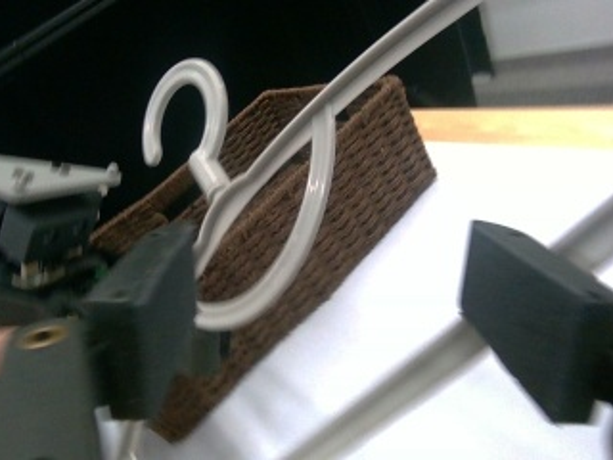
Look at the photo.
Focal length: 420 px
which one closer to camera, point (41, 340) or point (92, 37)? Answer: Point (41, 340), I think.
What's the distance from my viewpoint to point (87, 39), in metres? Answer: Approximately 0.967 m.
Tell me the distance from the camera to point (27, 62). [metres] Answer: About 0.919 m from the camera.
Guess how far point (54, 127) is from the lens. [metres] Answer: Estimated at 0.980 m.
what's the real distance point (41, 340) to point (389, 123)
[metres] Answer: Straight line: 0.385 m.
Distance, point (87, 39) to point (54, 127), in metres? Answer: It's about 0.225 m.
